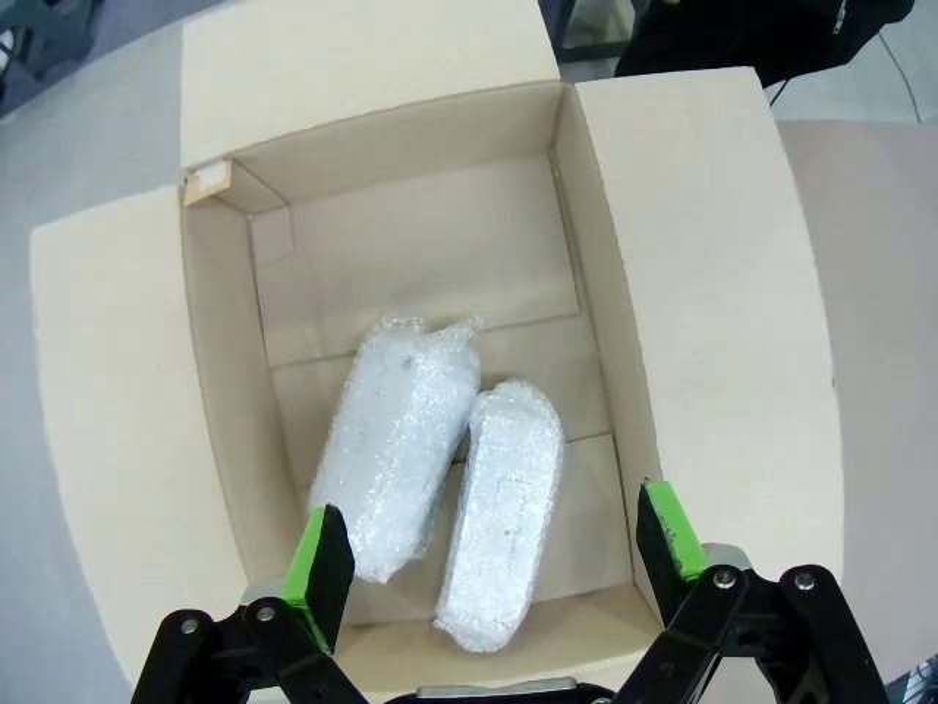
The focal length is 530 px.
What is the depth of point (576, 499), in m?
0.378
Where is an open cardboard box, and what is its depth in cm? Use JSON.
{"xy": [411, 220], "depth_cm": 38.3}
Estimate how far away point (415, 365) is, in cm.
31.4
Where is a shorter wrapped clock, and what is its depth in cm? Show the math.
Pixel: (503, 511)
Edge pixels: (457, 509), (548, 525)
Span in the image = √((548 − 457)² + (525 − 509)²) = 92 px
Real span ≈ 5.5 cm
Distance from the camera = focal length × real span / span in the image = 530 × 5.5 / 92 = 31.7 cm
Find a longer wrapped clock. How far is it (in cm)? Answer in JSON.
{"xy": [393, 448], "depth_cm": 30.6}
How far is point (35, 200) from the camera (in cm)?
135.9
